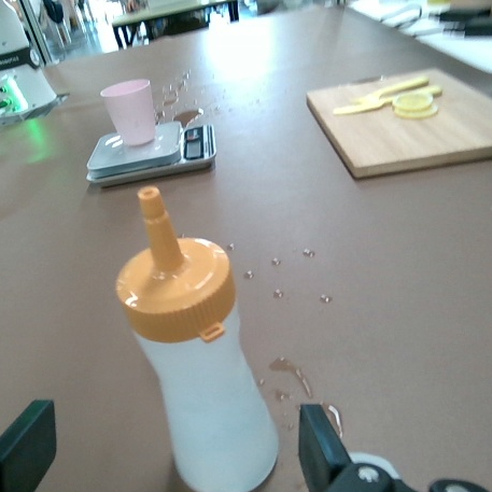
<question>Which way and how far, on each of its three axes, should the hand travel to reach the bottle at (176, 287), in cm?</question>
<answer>0.2 left, 4.7 up, 1.4 forward</answer>
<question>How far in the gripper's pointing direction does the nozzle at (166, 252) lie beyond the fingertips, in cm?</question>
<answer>1.8</answer>
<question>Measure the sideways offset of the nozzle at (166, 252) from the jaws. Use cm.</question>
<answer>0.7 left</answer>
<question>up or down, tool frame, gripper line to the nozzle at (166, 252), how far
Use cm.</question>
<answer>6.1 up</answer>
